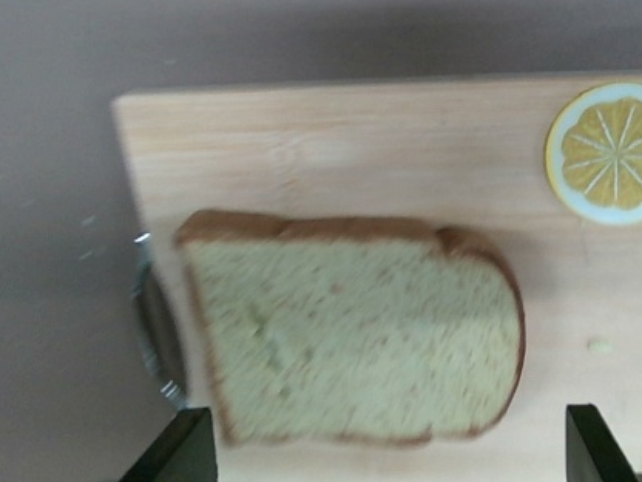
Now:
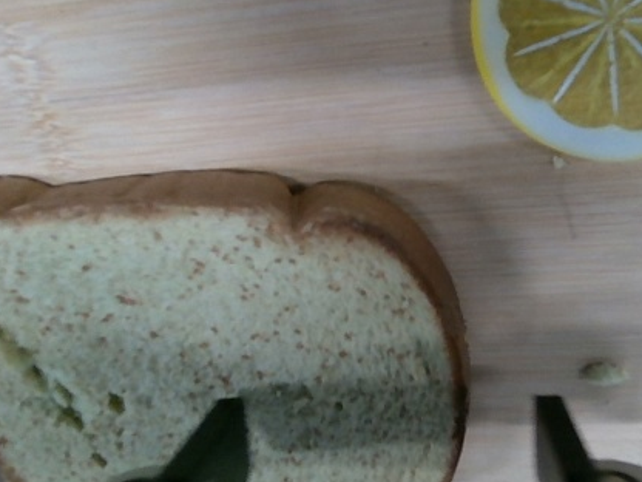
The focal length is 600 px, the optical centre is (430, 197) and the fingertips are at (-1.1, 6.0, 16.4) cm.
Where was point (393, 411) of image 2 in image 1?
[480, 362]
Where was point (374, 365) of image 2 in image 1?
[474, 333]
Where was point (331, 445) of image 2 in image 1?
[439, 384]
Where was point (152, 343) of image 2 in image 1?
[343, 317]
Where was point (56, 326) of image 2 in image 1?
[286, 304]
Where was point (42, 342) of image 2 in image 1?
[274, 314]
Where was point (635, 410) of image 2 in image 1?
[615, 371]
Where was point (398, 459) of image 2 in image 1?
[478, 393]
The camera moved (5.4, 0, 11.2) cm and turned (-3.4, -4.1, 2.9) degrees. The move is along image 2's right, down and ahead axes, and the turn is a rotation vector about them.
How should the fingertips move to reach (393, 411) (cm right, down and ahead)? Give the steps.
Match in image 1: (480, 362)
Lens distortion: small
Without the rotation = (480, 362) rotated by (3.4, 4.1, -2.9) degrees = (530, 322)
Disparity in x = 530 - 393 = 137 px
Pixels from centre = 530 - 430 = 100 px
Depth = (focal length · move right - pixels from centre · move ahead) / disparity = (600 · 5.4 - 100 · 11.2) / 137 = (3240 - 1120) / 137 = 2120 / 137 = 15.5 cm
Right of the camera = (x - centre x) · depth / focal length = (393 - 430) · 15.5 / 600 = -1.0 cm
Down from the camera = (y - centre y) · depth / focal length = (411 - 197) · 15.5 / 600 = 5.5 cm
From the fingertips = (right, down, depth) - fingertips = (-1.0, 5.5, 15.5) - (-1.1, 6.0, 16.4) = (0.1, -0.5, -0.9) cm
Between the fingers? yes
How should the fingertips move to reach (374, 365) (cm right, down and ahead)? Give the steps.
Match in image 1: (474, 333)
Lens distortion: small
Without the rotation = (474, 333) rotated by (3.4, 4.1, -2.9) degrees = (523, 294)
Disparity in x = 523 - 374 = 149 px
Pixels from centre = 523 - 430 = 93 px
Depth = (focal length · move right - pixels from centre · move ahead) / disparity = (600 · 5.4 - 93 · 11.2) / 149 = (3240 - 1041.6) / 149 = 2198.4 / 149 = 14.8 cm
Right of the camera = (x - centre x) · depth / focal length = (374 - 430) · 14.8 / 600 = -1.4 cm
Down from the camera = (y - centre y) · depth / focal length = (365 - 197) · 14.8 / 600 = 4.1 cm
From the fingertips = (right, down, depth) - fingertips = (-1.4, 4.1, 14.8) - (-1.1, 6.0, 16.4) = (-0.3, -1.9, -1.6) cm
Between the fingers? no
